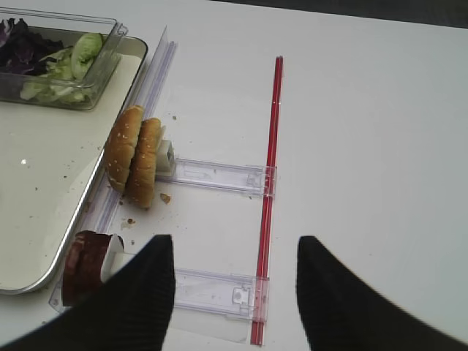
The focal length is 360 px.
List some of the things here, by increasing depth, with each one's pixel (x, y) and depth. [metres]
- red strip: [257, 327], 0.312 m
- hamburger bun: [119, 150], 0.315 m
- clear plastic dispenser rack: [232, 296], 0.326 m
- hamburger bun: [140, 186], 0.332 m
- metal tray: [50, 157], 0.407 m
- clear plastic container: [84, 93], 0.434 m
- green lettuce: [84, 53], 0.455 m
- purple lettuce: [22, 50], 0.465 m

